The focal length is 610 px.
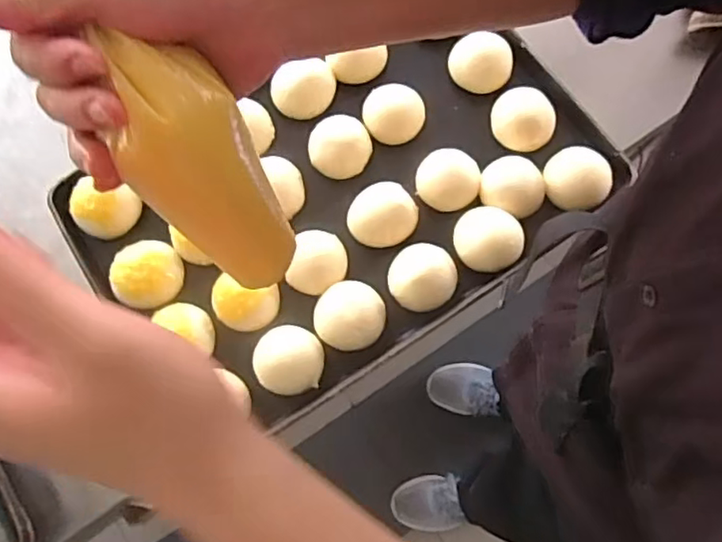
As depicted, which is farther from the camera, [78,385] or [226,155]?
[226,155]

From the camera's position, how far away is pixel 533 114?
2.373 feet

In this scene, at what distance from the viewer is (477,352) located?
152.8cm

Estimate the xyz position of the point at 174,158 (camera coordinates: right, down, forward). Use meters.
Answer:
(-0.087, -0.052, 0.284)

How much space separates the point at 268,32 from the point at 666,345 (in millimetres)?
237

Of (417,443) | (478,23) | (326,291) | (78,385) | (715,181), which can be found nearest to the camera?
(78,385)

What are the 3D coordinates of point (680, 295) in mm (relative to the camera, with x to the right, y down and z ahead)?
(142, 11, 270)

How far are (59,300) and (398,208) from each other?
0.533 metres

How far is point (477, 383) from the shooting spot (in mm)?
1411

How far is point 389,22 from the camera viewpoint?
0.334 meters

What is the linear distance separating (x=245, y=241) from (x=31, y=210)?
0.565 meters

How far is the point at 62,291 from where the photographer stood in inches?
8.59

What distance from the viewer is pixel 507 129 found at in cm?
72.7

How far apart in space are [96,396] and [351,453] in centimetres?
144.1

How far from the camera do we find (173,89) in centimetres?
27.7

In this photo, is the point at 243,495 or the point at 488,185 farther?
the point at 488,185

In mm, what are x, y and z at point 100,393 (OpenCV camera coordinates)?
(-89, 42, 208)

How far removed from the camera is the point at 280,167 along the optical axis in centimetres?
72.6

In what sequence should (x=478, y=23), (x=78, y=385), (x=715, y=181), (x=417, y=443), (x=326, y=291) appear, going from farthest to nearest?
1. (x=417, y=443)
2. (x=326, y=291)
3. (x=478, y=23)
4. (x=715, y=181)
5. (x=78, y=385)

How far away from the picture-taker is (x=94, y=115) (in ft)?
0.859

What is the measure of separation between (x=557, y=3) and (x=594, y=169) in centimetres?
37.9

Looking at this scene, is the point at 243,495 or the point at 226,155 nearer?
the point at 243,495

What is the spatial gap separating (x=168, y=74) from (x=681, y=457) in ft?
0.916
